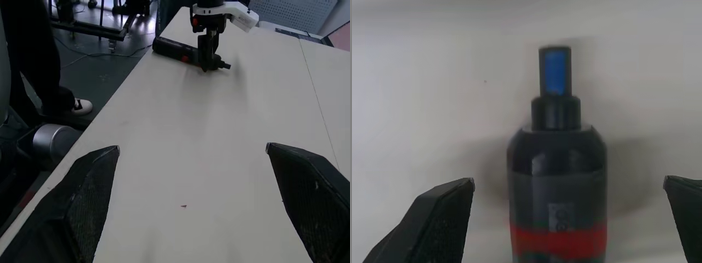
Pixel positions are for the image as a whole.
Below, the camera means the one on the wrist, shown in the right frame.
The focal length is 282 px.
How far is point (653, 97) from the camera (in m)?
0.104
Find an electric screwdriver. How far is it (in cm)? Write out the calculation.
Position in the image: (558, 196)
Endpoints: (508, 189), (606, 187)
Size in the image = √((606 - 508)² + (189 - 187)²) = 98 px
Real size ≈ 3.4 cm
Distance = focal length · real size / size in the image = 282 · 3.4 / 98 = 9.8 cm
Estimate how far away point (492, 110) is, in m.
0.106
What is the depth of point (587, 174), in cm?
9.1
